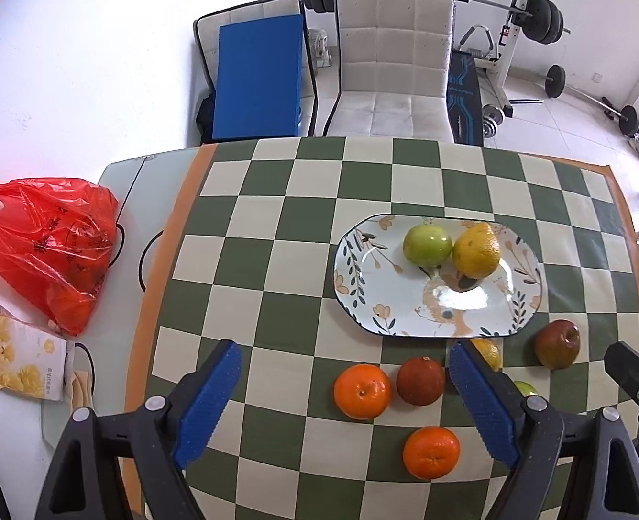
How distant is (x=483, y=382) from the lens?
79mm

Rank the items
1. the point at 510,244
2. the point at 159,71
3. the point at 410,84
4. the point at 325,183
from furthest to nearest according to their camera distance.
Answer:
1. the point at 410,84
2. the point at 159,71
3. the point at 325,183
4. the point at 510,244

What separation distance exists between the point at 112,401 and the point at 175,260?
0.860 feet

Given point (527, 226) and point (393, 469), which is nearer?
point (393, 469)

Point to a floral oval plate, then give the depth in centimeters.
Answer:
(360, 280), 35.9 centimeters

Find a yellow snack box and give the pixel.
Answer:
(6,357)

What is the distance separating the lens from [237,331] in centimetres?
36.6

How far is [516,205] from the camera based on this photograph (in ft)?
1.24

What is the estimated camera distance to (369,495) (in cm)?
26.1

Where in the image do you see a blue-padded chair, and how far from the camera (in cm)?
(258, 79), 79.6 cm

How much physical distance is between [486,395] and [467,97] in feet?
5.43

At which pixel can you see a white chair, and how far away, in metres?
[391,74], 0.875 metres

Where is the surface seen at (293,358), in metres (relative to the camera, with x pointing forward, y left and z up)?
(0.342, 0.033, -0.120)

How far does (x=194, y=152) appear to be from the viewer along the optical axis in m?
0.52

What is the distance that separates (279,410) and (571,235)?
50.9 cm

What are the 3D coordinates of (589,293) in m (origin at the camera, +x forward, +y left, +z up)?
(0.303, -0.408, -0.052)

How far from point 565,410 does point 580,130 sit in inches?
84.89

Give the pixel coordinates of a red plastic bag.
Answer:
(49,252)

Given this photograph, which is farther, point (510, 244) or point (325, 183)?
point (325, 183)

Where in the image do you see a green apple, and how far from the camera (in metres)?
(427,244), 0.317 metres

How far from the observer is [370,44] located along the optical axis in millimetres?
792

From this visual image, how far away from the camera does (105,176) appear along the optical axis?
1.827 ft

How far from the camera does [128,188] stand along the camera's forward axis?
51.6cm
